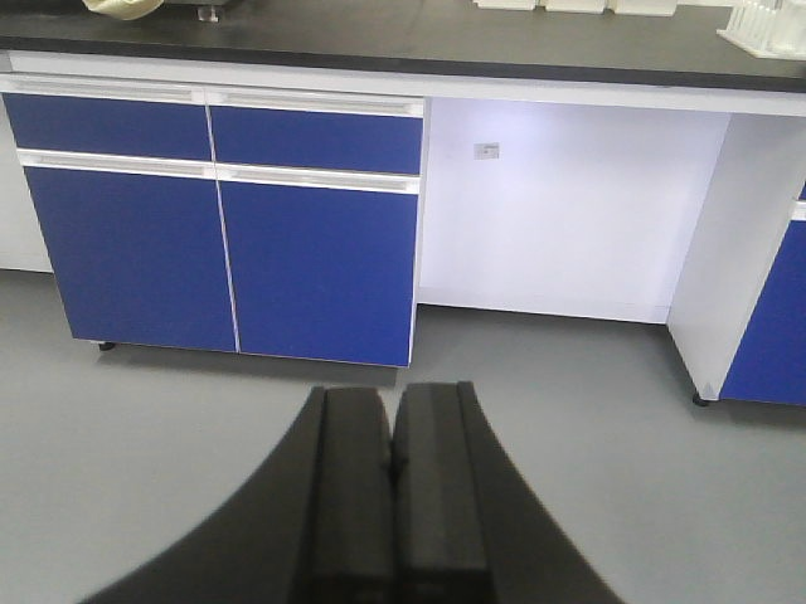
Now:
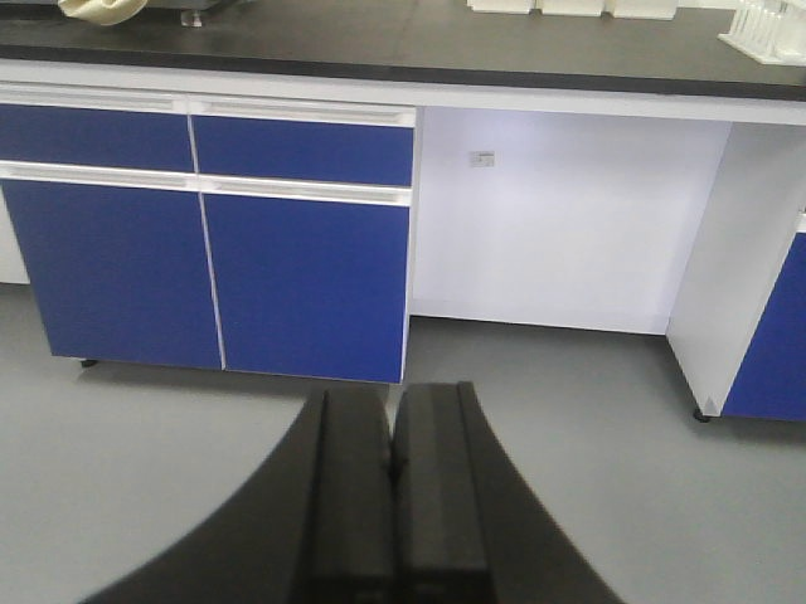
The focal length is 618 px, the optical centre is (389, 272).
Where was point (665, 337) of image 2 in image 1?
[666, 326]
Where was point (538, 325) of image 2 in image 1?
[542, 313]
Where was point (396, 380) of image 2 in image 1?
[404, 364]
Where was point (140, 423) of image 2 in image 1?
[157, 403]
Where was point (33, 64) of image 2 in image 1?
[58, 56]
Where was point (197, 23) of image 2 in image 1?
[213, 18]
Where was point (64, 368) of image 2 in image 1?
[85, 350]
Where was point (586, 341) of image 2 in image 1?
[588, 329]
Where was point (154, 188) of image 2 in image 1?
[172, 176]
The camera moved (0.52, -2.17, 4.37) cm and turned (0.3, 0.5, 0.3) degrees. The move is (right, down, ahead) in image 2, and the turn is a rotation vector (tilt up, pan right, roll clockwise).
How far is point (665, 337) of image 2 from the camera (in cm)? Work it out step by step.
Match in image 1: (666, 326)
Lens distortion: small
With the camera's turn undone = (666, 326) rotated by (-0.3, -0.5, -0.3) degrees = (660, 328)
Disparity in y = 328 - 337 = -9 px, too small to triangulate
Depth by eye ≈ 157.3 cm
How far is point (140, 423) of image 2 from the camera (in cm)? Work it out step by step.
Match in image 1: (157, 403)
Lens distortion: small
With the camera's turn undone = (157, 403) rotated by (-0.3, -0.5, -0.3) degrees = (151, 408)
Disparity in y = 408 - 423 = -15 px
Pixels from centre = 408 - 272 = 136 px
Depth = (focal length * move down - pixels from centre * move ahead) / disparity = (618 * (-2.17) - 136 * 4.37) / (-15) = (-1341.06 - 594.32) / (-15) = -1935.38 / (-15) = 129.0 cm
